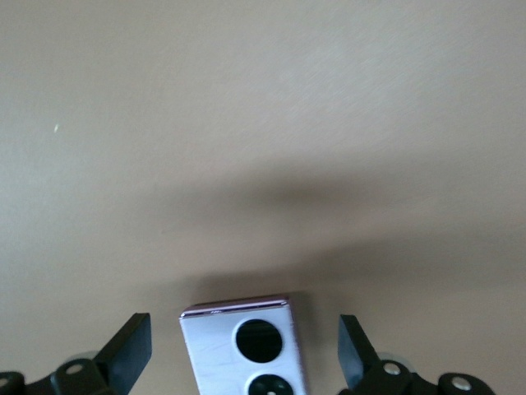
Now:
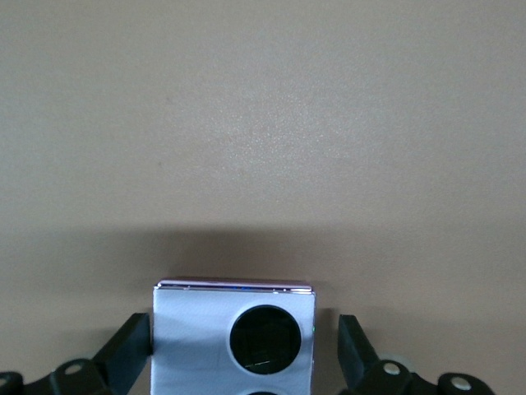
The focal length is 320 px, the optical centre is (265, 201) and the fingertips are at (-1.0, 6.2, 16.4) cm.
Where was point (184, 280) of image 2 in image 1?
[197, 308]
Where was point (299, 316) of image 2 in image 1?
[278, 323]
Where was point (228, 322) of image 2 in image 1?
[232, 333]
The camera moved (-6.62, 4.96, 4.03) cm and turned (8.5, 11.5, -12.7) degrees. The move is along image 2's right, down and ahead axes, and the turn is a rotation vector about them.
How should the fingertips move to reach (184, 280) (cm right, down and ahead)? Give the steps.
Same point in image 1: (197, 308)
Lens distortion: small
With the camera's turn undone = (197, 308) rotated by (-8.5, -11.5, 12.7) degrees = (88, 346)
Parallax in x = 88 - 184 = -96 px
Pixels from centre = 88 - 265 = -177 px
Depth = (focal length × move right - pixels from centre × move ahead) / parallax = (320 × (-6.62) - (-177) × 4.03) / (-96) = (-2118.4 - (-713.31)) / (-96) = -1405.09 / (-96) = 14.6 cm
Right of the camera = (x - centre x) × depth / focal length = (184 - 265) × 14.6 / 320 = -3.7 cm
Down from the camera = (y - centre y) × depth / focal length = (280 - 201) × 14.6 / 320 = 3.6 cm
Offset = (right, down, depth) - fingertips = (-3.7, 3.6, 14.6) - (-1.0, 6.2, 16.4) = (-2.7, -2.6, -1.8) cm
Between the fingers? no
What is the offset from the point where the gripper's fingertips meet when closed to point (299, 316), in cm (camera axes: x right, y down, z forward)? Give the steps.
Same point in image 1: (278, 323)
Lens distortion: small
With the camera's turn undone = (278, 323) rotated by (-8.5, -11.5, 12.7) degrees = (177, 377)
Parallax in x = 177 - 299 = -122 px
Pixels from centre = 177 - 265 = -88 px
Depth = (focal length × move right - pixels from centre × move ahead) / parallax = (320 × (-6.62) - (-88) × 4.03) / (-122) = (-2118.4 - (-354.64)) / (-122) = -1763.76 / (-122) = 14.5 cm
Right of the camera = (x - centre x) × depth / focal length = (299 - 265) × 14.5 / 320 = 1.5 cm
Down from the camera = (y - centre y) × depth / focal length = (316 - 201) × 14.5 / 320 = 5.2 cm
Offset = (right, down, depth) - fingertips = (1.5, 5.2, 14.5) - (-1.0, 6.2, 16.4) = (2.5, -1.0, -1.9) cm
Between the fingers? maybe
